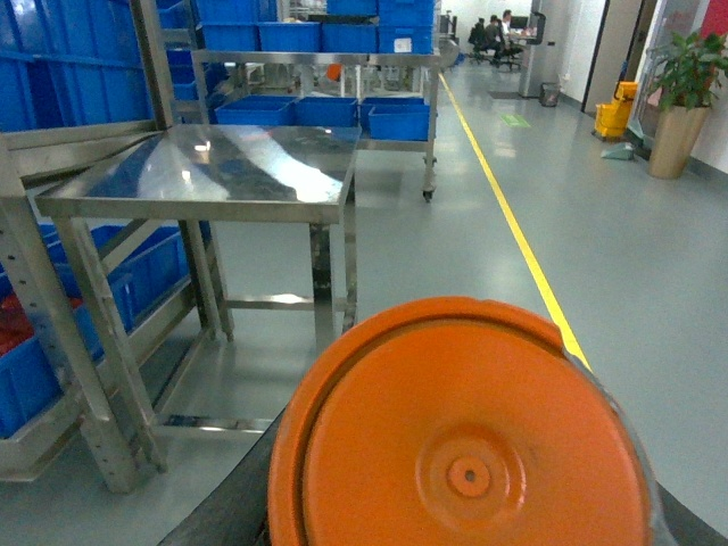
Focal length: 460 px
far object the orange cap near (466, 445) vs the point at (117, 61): the point at (117, 61)
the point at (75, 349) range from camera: 36.3 inches
